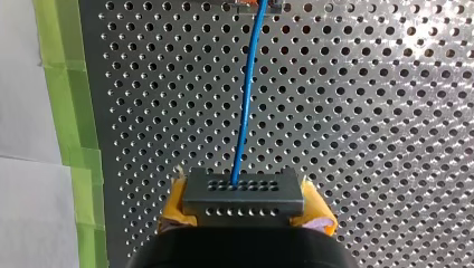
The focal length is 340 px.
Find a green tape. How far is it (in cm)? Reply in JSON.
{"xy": [84, 162], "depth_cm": 41.2}
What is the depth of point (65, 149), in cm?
40.9
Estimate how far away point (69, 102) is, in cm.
38.7
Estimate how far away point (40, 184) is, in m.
0.433
